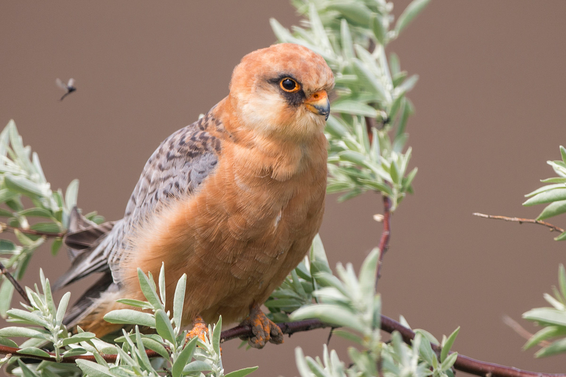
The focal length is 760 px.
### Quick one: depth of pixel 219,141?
0.422 metres

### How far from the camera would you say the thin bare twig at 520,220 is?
0.357 metres

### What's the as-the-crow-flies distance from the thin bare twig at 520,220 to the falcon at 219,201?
0.151 metres

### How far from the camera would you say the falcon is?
0.401 metres

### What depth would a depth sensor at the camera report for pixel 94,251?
0.458 metres

